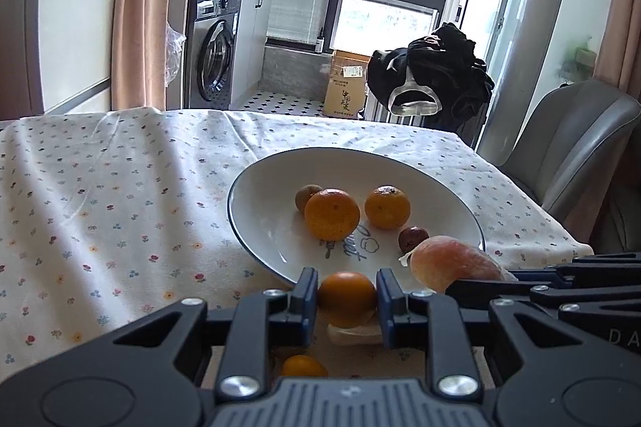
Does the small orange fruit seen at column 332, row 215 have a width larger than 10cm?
no
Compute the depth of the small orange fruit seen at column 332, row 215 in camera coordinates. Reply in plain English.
Seen from the camera, the small orange fruit seen at column 332, row 215 lies at a depth of 29.2cm.
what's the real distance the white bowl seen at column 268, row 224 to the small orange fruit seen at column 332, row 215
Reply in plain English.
The real-world distance between the white bowl seen at column 268, row 224 and the small orange fruit seen at column 332, row 215 is approximately 5.4cm.
